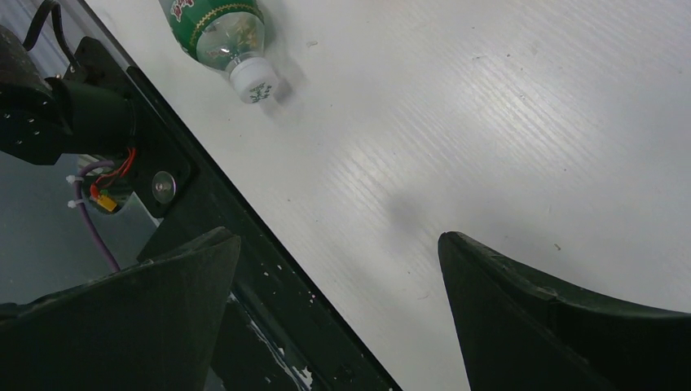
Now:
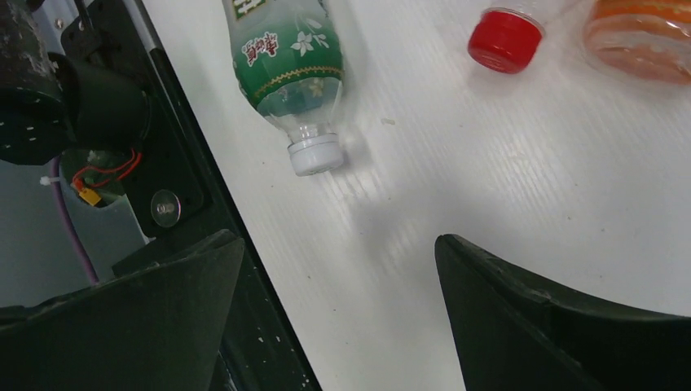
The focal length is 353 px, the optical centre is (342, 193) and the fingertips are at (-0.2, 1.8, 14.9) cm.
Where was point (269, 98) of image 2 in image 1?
[200, 41]
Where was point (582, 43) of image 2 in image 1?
out of view
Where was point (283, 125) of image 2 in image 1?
[220, 65]
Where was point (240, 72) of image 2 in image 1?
[176, 32]
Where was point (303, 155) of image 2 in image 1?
[239, 77]
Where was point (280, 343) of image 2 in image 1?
[282, 270]
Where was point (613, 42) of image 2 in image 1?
out of view
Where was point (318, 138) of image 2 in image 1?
[247, 61]
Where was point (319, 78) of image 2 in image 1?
[234, 13]
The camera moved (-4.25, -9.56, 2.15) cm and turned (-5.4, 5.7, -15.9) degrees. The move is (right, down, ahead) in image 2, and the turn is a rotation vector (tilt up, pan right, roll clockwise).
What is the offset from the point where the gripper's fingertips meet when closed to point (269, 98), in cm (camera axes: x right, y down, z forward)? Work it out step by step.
Match in image 1: (200, 41)
Lens distortion: small
With the camera's turn undone = (200, 41) rotated by (5.4, -5.7, 15.9) degrees = (206, -50)
Shift in y = -50 − 98 = -148 px
Pixels from centre = -50 − 193 = -243 px
Depth = (focal length × move down − pixels from centre × move ahead) / shift = (353 × (-9.56) − (-243) × 2.15) / (-148) = (-3374.68 − (-522.45)) / (-148) = -2852.23 / (-148) = 19.3 cm
Right of the camera = (x − centre x) × depth / focal length = (269 − 342) × 19.3 / 353 = -4.0 cm
Down from the camera = (y − centre y) × depth / focal length = (98 − 193) × 19.3 / 353 = -5.2 cm
From the fingertips = (right, down, depth) − fingertips = (-4.0, -5.2, 19.3) − (-0.2, 1.8, 14.9) = (-3.8, -7.0, 4.4) cm
Between the fingers? no
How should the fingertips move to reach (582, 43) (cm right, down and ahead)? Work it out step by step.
Match in image 1: out of view, so can't triangulate
Depth ≈ 19.2 cm
Right of the camera ≈ 13.2 cm
Down from the camera ≈ -8.3 cm
From the fingertips = (right, down, depth) − fingertips = (13.2, -8.3, 19.2) − (-0.2, 1.8, 14.9) = (13.4, -10.1, 4.3) cm
Between the fingers? no
